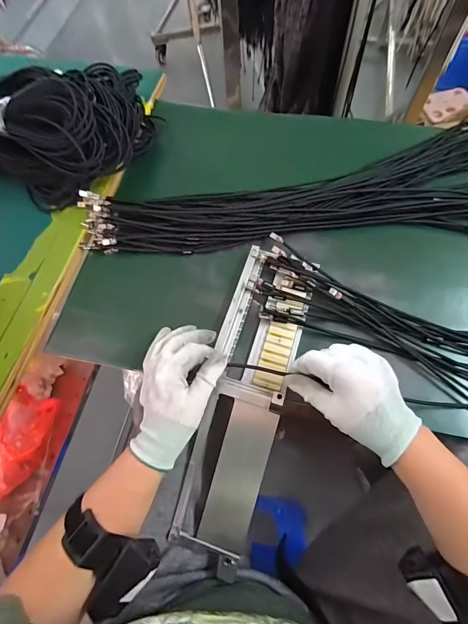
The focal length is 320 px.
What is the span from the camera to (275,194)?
492mm

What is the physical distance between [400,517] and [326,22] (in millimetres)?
962

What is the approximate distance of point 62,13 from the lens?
1.965 m

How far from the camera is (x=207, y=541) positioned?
37.9cm

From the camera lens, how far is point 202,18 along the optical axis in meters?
1.663

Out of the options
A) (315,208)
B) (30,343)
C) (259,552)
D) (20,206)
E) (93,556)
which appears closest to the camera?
(93,556)

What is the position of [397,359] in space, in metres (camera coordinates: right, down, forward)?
(0.202, 0.058, 0.397)

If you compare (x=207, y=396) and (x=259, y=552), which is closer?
(x=207, y=396)

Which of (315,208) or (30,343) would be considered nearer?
(30,343)

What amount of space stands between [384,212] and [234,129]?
36.6cm

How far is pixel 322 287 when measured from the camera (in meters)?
0.431

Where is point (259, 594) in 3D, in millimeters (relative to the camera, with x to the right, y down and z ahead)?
(31, 335, 382)

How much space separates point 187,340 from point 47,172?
35.0 centimetres

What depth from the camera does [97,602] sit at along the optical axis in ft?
0.972

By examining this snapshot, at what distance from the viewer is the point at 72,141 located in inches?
17.04

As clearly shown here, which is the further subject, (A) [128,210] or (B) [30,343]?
(A) [128,210]

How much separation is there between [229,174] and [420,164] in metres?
0.380

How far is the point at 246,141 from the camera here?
0.678 metres

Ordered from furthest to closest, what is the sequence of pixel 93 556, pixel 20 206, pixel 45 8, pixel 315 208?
pixel 45 8 > pixel 20 206 > pixel 315 208 > pixel 93 556

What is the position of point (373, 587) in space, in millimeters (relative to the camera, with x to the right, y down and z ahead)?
(157, 310, 363)

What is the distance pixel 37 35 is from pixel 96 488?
2545 mm

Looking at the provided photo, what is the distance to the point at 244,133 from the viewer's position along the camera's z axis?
669 mm

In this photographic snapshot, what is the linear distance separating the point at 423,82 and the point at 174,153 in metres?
0.755
